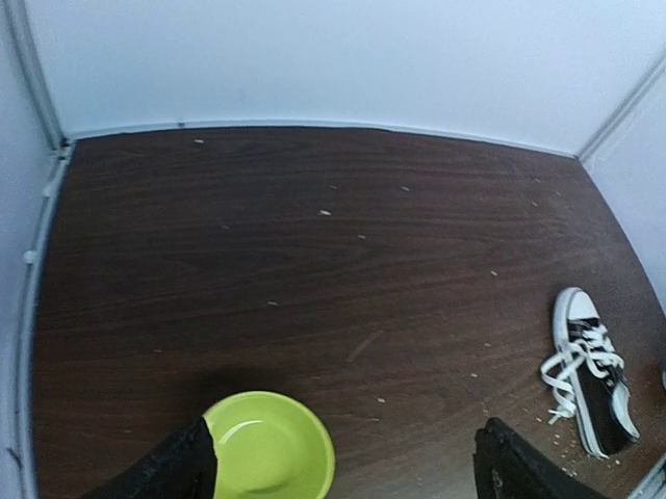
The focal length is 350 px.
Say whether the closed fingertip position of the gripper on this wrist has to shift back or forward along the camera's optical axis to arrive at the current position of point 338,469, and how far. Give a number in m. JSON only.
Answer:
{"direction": "forward", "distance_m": 0.199}

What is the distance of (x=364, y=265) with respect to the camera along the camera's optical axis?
417mm

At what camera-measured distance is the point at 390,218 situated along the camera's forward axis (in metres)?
0.466

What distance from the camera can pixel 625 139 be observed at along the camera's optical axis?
2.155 feet

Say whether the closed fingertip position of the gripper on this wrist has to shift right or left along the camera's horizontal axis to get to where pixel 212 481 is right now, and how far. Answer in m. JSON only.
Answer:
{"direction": "left", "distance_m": 0.043}

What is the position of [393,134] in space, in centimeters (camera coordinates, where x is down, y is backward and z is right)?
(-21.4, -56.8, 8.9)

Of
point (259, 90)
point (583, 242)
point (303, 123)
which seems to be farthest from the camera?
point (583, 242)

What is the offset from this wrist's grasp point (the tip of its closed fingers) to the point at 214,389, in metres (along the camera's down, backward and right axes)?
(0.069, -0.208, -0.121)

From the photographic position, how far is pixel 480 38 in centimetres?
45.8

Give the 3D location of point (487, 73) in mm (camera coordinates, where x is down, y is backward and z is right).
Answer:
(-329, -521, 256)

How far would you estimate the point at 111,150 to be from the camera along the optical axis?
0.406 m

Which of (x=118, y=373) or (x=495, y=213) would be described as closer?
(x=118, y=373)

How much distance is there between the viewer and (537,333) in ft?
1.432

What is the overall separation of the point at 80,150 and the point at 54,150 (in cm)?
5.4

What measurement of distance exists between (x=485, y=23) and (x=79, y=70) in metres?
0.605

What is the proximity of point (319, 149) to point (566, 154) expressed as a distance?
67.8cm

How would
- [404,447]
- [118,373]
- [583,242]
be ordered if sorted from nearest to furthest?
[118,373]
[404,447]
[583,242]

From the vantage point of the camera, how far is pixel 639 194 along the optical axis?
649 mm

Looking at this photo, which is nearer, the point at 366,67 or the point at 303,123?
the point at 366,67

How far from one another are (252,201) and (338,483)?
33.4cm

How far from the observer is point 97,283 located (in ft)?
1.036

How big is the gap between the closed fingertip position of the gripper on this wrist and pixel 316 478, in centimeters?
19.9

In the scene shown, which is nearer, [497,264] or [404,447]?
[404,447]

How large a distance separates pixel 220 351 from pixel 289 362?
0.070m

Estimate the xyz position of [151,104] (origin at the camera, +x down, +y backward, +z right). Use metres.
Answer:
(-0.230, -0.432, -0.282)

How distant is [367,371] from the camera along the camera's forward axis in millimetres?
352

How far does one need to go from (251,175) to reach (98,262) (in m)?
0.223
